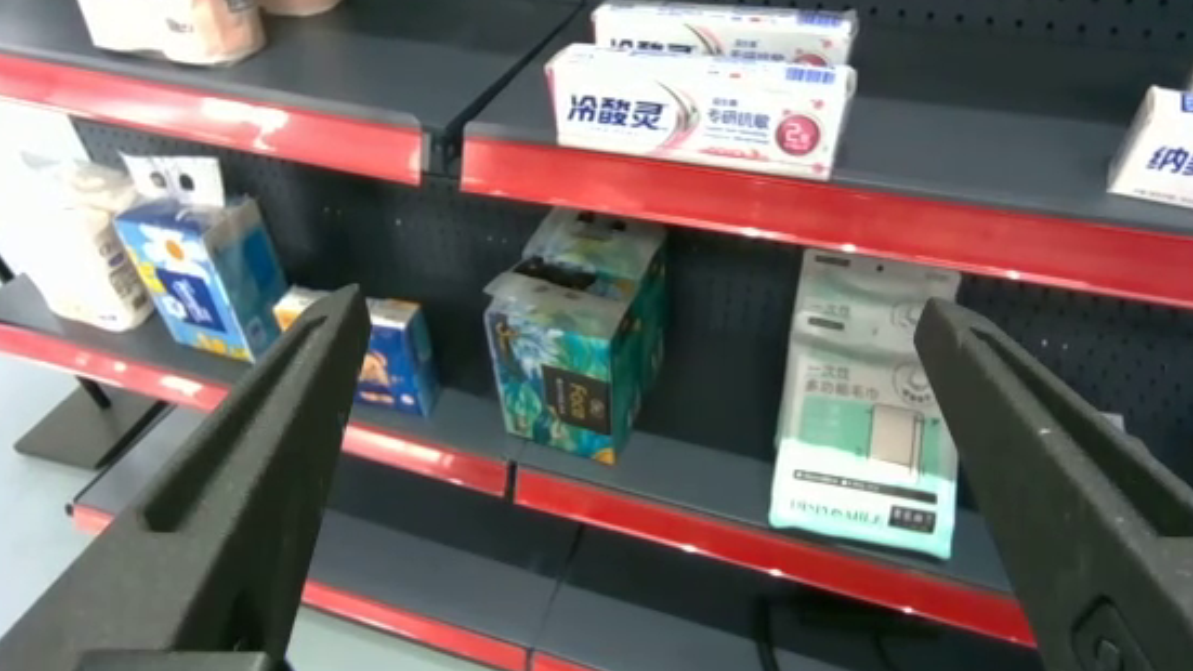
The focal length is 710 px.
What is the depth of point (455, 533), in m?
1.10
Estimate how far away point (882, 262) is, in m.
0.78
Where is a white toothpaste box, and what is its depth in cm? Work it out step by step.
Position in the image: (713, 111)
Endpoints: (552, 99), (843, 124)
Size in pixels = √((843 - 552)² + (124 - 99)²) = 292 px
Real size ≈ 19.0 cm
Depth = focal length · real size / size in pixels = 710 · 19.0 / 292 = 46.2 cm
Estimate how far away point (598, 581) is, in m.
1.04
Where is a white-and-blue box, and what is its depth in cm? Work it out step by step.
Position in the image: (202, 256)
Endpoints: (182, 204), (239, 358)
Size in pixels = √((239 - 182)² + (358 - 204)²) = 164 px
Real size ≈ 19.2 cm
Depth = focal length · real size / size in pixels = 710 · 19.2 / 164 = 83.1 cm
